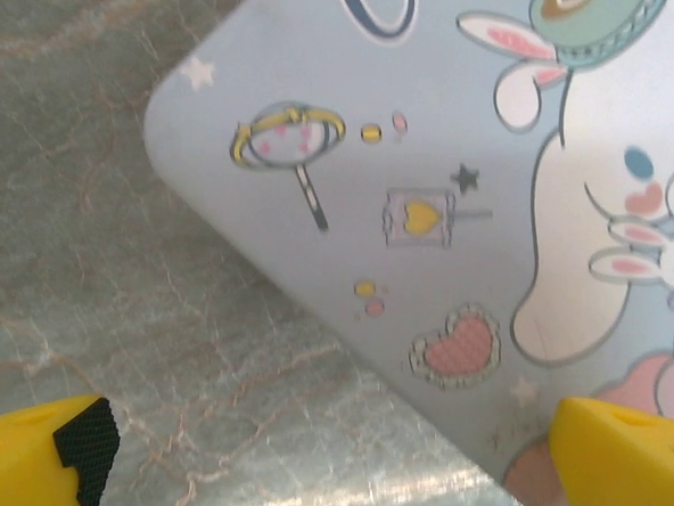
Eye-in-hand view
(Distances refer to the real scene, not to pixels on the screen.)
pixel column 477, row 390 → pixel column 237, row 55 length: 3.2 in
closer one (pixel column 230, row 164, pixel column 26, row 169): Pixel column 230, row 164
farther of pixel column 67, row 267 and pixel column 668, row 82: Pixel column 67, row 267
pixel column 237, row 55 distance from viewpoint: 3.3 in
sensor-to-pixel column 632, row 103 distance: 3.8 in
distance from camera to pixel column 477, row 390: 3.6 in
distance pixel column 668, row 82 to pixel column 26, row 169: 7.3 in
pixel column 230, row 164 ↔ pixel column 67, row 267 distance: 3.9 in
